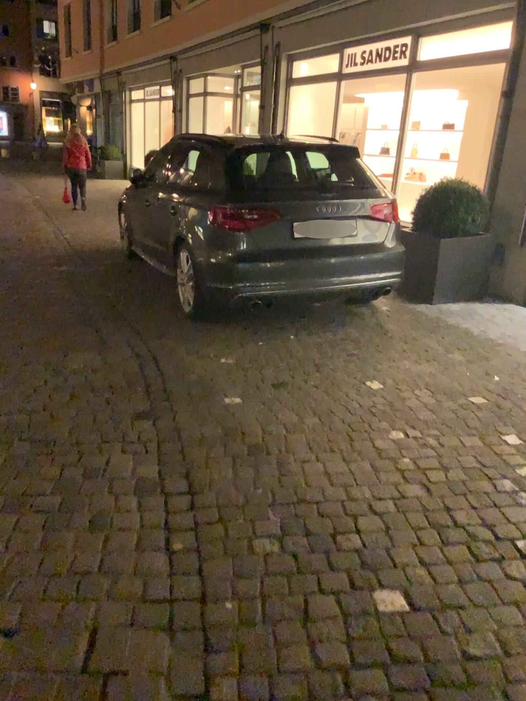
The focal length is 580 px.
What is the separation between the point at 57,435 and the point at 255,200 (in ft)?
7.18

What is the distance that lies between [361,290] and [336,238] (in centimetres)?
44

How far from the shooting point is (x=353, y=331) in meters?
4.34

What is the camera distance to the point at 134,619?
171cm

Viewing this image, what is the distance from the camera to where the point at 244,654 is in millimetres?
1614

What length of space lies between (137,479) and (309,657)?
3.55 ft

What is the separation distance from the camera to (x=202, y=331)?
4.30 metres

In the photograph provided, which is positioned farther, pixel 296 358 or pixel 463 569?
pixel 296 358

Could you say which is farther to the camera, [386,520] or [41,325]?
[41,325]

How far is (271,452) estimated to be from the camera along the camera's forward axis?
2.68 meters

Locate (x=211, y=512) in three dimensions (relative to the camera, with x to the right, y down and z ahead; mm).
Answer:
(-195, 648, 2227)

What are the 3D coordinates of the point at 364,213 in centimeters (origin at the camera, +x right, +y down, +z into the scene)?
(76, -96, 431)

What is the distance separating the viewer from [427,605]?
70.9 inches

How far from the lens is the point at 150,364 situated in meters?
3.66

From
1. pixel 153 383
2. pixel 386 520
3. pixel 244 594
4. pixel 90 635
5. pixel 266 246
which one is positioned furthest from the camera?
pixel 266 246

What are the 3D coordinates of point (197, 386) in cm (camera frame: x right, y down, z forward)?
(-37, 25, 337)

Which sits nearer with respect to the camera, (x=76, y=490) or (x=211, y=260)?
(x=76, y=490)

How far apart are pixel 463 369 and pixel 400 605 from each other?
2.17 m

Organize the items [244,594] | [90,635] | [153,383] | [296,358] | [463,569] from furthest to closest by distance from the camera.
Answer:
[296,358]
[153,383]
[463,569]
[244,594]
[90,635]

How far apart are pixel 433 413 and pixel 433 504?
857mm

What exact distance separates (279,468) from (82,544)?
35.2 inches

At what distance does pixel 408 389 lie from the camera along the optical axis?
11.1 feet

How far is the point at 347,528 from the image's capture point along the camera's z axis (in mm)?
2148
